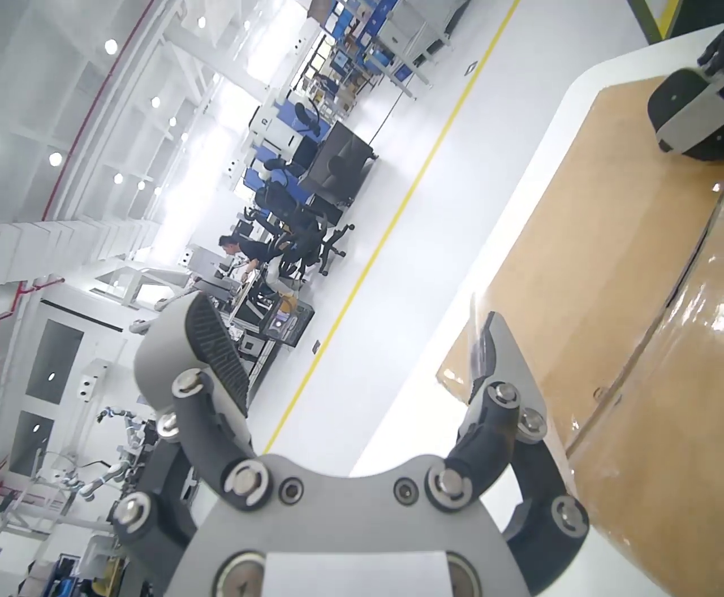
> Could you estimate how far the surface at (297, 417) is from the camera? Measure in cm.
about 223.7 cm
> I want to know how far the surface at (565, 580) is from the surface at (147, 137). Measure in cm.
about 895.2 cm
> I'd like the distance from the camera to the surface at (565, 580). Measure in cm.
about 22.5 cm
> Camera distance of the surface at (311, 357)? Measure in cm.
about 250.9 cm
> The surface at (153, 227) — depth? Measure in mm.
about 6996 mm
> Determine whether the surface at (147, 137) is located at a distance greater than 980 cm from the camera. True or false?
false
